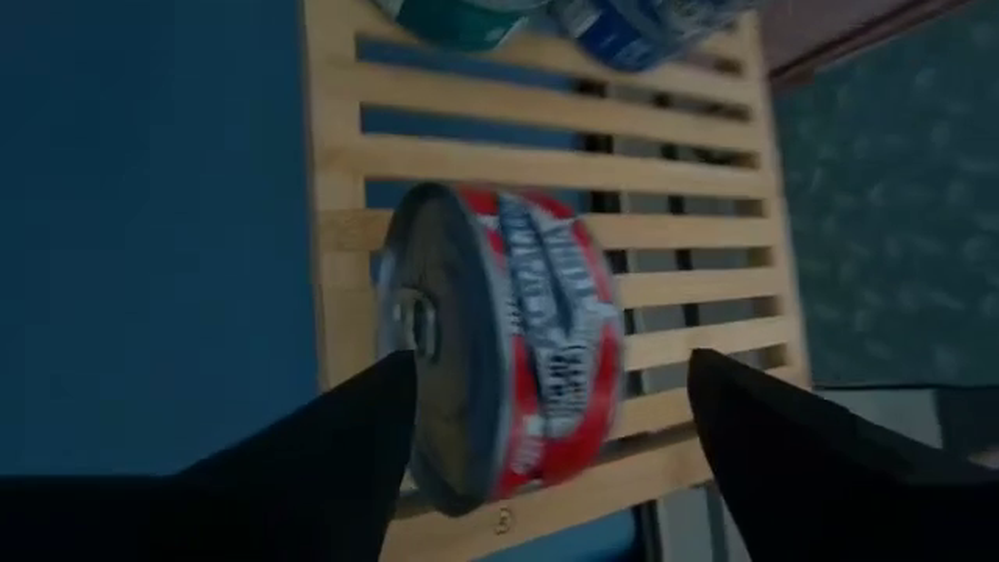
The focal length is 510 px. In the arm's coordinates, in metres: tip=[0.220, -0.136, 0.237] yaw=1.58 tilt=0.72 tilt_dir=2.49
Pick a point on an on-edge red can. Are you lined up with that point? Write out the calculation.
On-edge red can: pixel (509, 359)
Spot straight below the gripper: (552, 371)
Offset right in the image ≈ -0.013 m
Offset up in the image ≈ 0.002 m
Image right, in the arm's axes = (cos(yaw), sin(yaw)) = (cos(1.58), sin(1.58)) = (-0.009, 1.000)
Image up, in the arm's axes = (-sin(yaw), cos(yaw)) = (-1.000, -0.009)
Move = offset right · image right + offset up · image up = -0.013 · (-0.009, 1.000) + 0.002 · (-1.000, -0.009) = (-0.002, -0.013) m
New position = tip + move = (0.220, -0.136) + (-0.002, -0.013) = (0.218, -0.149) m
Distance to move = √((-0.002)² + (-0.013)²) = 0.013 m
Lined up (within 0.02 m)? 0.013 < 0.02, so yes
